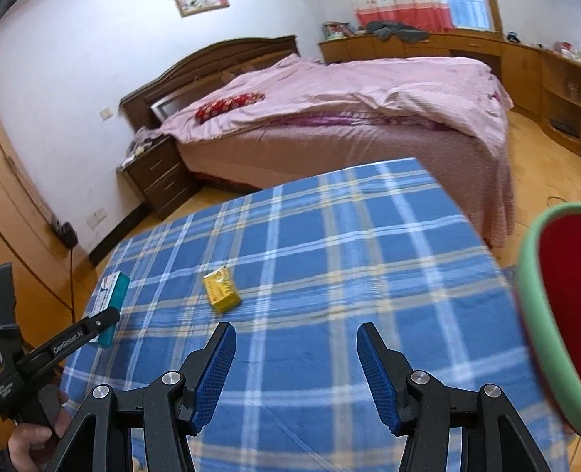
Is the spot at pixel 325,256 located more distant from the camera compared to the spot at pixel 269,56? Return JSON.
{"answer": false}
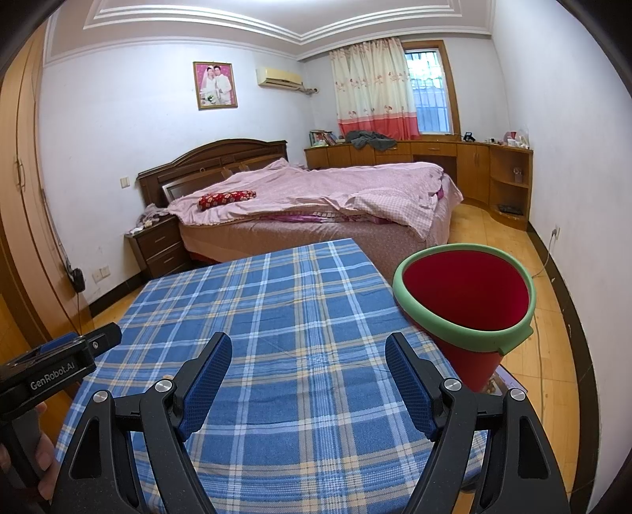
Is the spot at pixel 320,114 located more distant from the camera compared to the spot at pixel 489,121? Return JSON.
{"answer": true}
